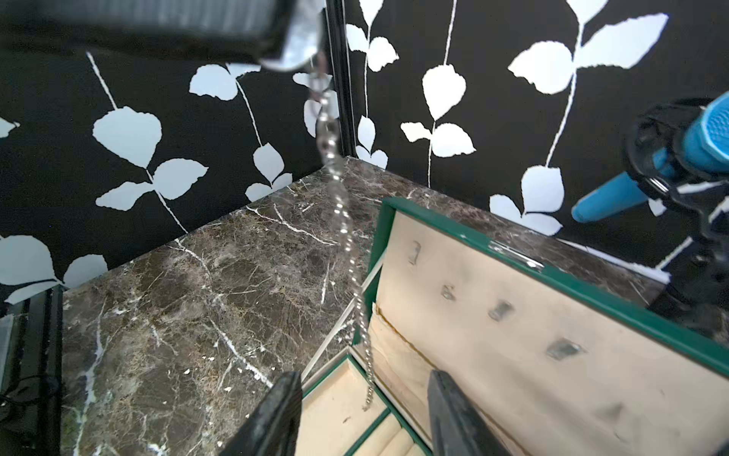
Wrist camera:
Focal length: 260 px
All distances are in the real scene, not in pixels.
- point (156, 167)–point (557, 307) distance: 0.661 m
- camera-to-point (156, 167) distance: 0.511 m
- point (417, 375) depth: 0.249 m
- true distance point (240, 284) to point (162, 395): 0.171 m
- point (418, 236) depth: 0.219 m
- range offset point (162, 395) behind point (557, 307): 0.163 m
